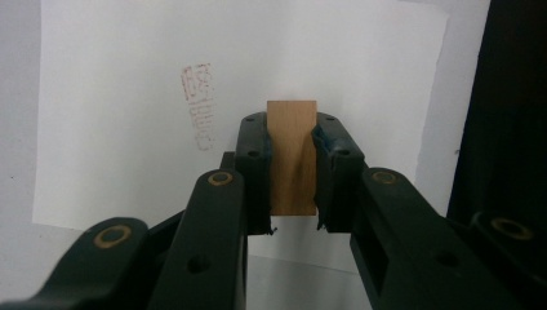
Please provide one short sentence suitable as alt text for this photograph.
A black robotic gripper holds a wooden block above a white sheet of paper bearing faint red markings.

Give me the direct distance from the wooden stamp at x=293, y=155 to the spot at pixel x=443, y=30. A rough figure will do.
3 inches.

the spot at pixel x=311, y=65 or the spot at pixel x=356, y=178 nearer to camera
The spot at pixel x=356, y=178.

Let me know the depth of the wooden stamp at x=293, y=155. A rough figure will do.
4 inches.

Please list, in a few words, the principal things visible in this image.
Black gripper, wooden block, white paper, red markings

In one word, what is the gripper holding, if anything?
Block

